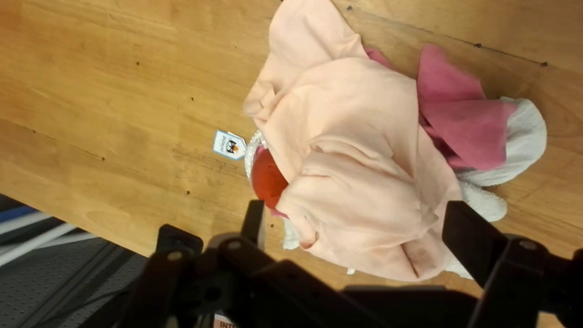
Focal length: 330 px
depth of point x=466, y=239
=> 14.1 centimetres
depth of the peach shirt @ x=346, y=105
=> 35.7 centimetres
depth of the radish @ x=268, y=180
=> 39.3 centimetres
depth of point x=373, y=184
=> 28.3 centimetres
depth of point x=350, y=118
=> 35.1 centimetres
depth of point x=311, y=187
=> 31.3 centimetres
